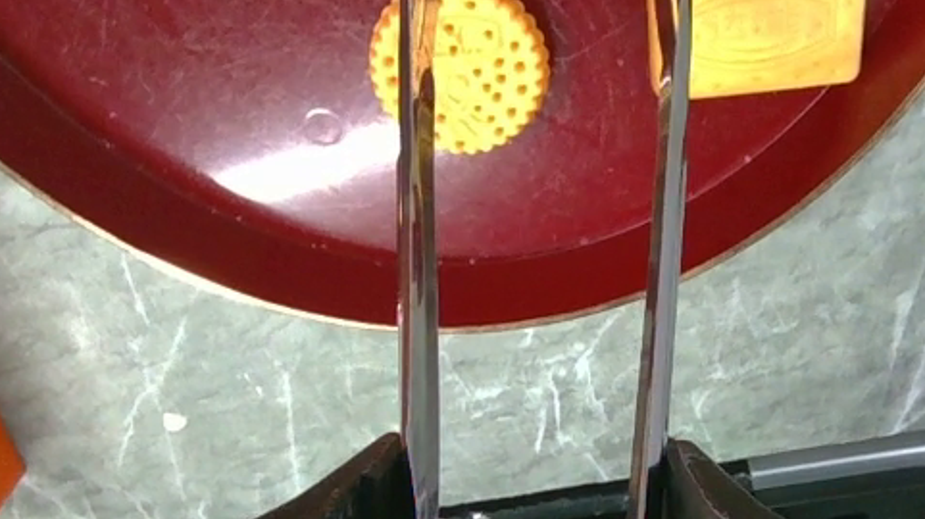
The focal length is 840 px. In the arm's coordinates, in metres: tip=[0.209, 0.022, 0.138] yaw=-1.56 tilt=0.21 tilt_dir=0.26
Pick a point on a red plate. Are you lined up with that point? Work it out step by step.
Red plate: pixel (122, 24)
Where the gripper would land: (576, 142)
Error right in the picture: about -0.127 m
Error up in the picture: about 0.035 m
Picture right, in the arm's axes = (cos(yaw), sin(yaw)) = (cos(-1.56), sin(-1.56)) = (0.011, -1.000)
Picture up, in the arm's axes = (-sin(yaw), cos(yaw)) = (1.000, 0.011)
Move = error right * picture right + error up * picture up = -0.127 * (0.011, -1.000) + 0.035 * (1.000, 0.011) = (0.034, 0.127) m
New position = tip + move = (0.209, 0.022) + (0.034, 0.127) = (0.243, 0.149) m
Distance to move = sqrt(0.034^2 + 0.127^2) = 0.131 m
Lined up (within 0.02 m)? 0.131 >= 0.02, so no
